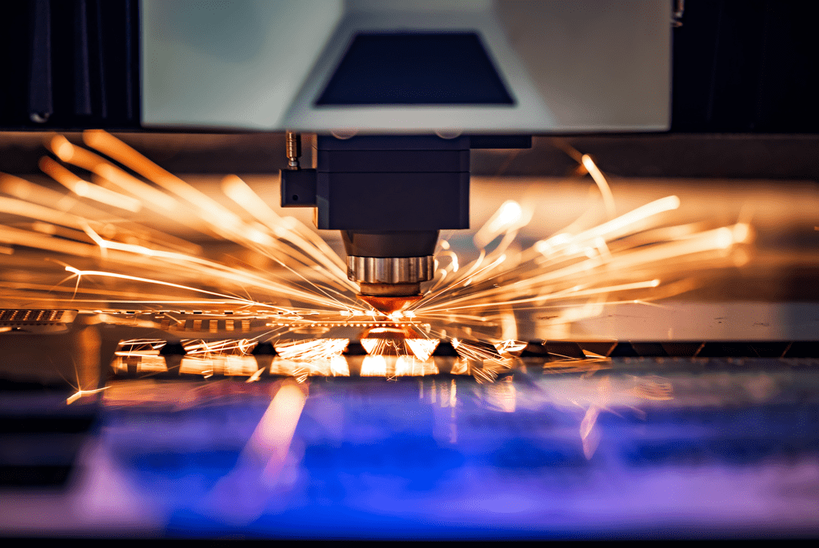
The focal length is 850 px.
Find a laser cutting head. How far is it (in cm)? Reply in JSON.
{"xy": [389, 202], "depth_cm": 39.5}
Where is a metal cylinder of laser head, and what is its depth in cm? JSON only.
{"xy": [389, 269], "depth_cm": 42.4}
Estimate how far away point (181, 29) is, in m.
0.352
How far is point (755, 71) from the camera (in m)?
0.556
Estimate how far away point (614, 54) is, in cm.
35.3
